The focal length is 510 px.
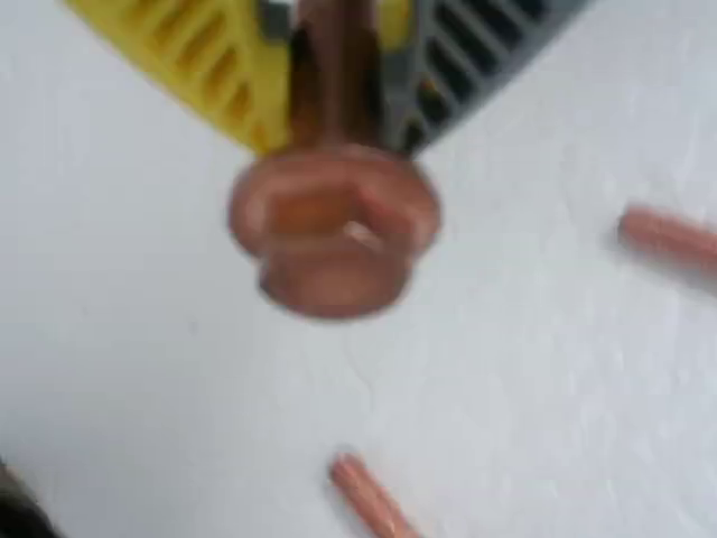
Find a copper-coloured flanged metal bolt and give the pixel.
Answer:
(332, 229)

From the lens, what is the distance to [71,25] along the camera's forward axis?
8.96 inches
